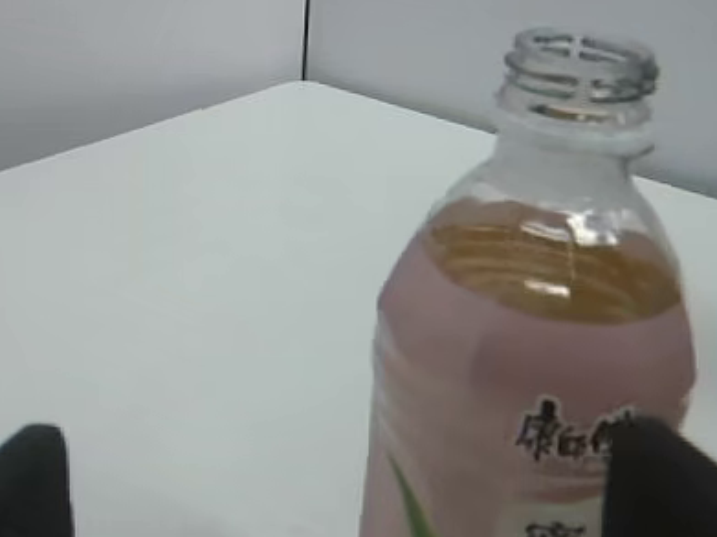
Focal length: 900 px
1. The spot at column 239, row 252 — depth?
Estimated at 21.1 inches.
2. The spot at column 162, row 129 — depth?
Estimated at 27.8 inches.
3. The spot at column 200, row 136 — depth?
Estimated at 27.5 inches.
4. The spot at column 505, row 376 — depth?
Estimated at 6.2 inches.
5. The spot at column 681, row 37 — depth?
Estimated at 25.3 inches.
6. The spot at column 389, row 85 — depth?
Estimated at 31.9 inches.
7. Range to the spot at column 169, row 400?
Maybe 16.1 inches.
